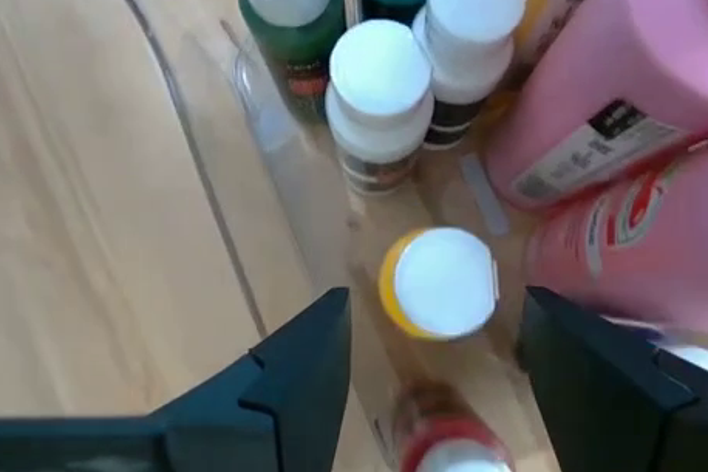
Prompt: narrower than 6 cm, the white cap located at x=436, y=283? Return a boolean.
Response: True

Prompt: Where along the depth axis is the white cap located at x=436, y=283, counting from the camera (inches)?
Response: 4.8

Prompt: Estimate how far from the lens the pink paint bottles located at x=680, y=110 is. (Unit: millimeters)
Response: 106

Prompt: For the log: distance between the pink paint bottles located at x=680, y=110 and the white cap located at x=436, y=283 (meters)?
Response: 0.066

